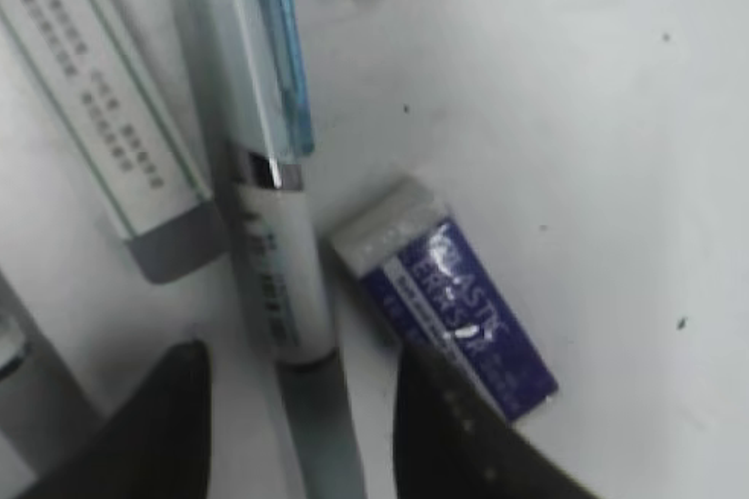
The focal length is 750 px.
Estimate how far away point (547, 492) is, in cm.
7.7
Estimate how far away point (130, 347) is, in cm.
13.1
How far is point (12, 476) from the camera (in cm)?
13.4
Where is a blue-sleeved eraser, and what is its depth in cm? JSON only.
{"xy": [462, 318], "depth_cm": 13.0}
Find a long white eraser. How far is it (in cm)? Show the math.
Position in the image: (90, 73)
Opposite edges: (47, 96), (136, 46)
Apparent span = sqrt((136 - 47)^2 + (96 - 46)^2) = 102 px
Actual span ≈ 1.5 cm
Depth = focal length * actual span / apparent span = 750 * 1.5 / 102 = 11.0 cm
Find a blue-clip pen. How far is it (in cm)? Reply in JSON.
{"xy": [264, 210], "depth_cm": 12.1}
